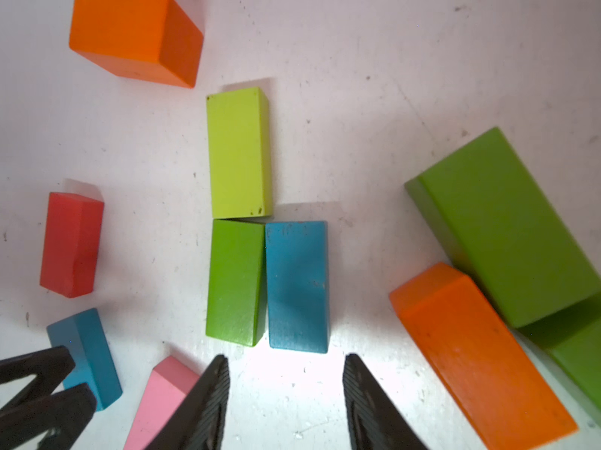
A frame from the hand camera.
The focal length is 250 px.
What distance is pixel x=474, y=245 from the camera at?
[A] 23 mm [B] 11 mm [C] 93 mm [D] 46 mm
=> C
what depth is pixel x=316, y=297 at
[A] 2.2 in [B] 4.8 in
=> B
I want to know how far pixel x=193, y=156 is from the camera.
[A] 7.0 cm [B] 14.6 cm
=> B
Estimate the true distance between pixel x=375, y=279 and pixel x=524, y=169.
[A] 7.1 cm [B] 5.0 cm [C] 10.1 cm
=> A
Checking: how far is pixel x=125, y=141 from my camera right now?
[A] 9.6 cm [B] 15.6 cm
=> B
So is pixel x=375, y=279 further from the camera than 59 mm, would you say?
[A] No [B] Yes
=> B
